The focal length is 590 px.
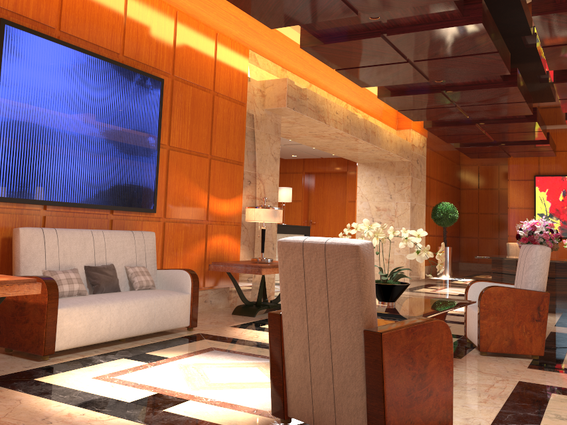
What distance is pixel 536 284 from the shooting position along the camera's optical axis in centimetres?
520

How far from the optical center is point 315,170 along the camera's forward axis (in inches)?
638

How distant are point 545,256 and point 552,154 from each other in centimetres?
1132

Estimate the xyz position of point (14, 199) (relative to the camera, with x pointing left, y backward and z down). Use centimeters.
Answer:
(216, -467, -10)

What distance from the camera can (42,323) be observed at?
4.18 meters

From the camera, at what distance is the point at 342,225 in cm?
1614

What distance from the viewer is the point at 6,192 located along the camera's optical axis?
15.1 feet

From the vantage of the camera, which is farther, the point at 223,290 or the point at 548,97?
the point at 548,97

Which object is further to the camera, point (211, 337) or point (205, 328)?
point (205, 328)

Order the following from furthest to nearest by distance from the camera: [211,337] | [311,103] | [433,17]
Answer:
[311,103], [433,17], [211,337]

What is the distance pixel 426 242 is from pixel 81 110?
12.3m

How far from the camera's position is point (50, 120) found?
4.96m

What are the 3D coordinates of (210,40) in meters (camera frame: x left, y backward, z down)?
(0.89, -7.08, -2.11)

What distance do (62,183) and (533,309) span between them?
419 centimetres

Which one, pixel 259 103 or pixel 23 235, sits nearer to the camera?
pixel 23 235

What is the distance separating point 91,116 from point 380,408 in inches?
155

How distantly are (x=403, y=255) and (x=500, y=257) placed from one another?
15.6 feet

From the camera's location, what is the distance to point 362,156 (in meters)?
13.0

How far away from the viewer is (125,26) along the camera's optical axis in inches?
228

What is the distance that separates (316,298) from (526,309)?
300 cm

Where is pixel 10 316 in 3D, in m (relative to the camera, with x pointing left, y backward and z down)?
(2.01, -4.35, 0.77)

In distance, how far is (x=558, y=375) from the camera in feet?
15.0

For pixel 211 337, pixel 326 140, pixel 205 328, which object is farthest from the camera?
pixel 326 140
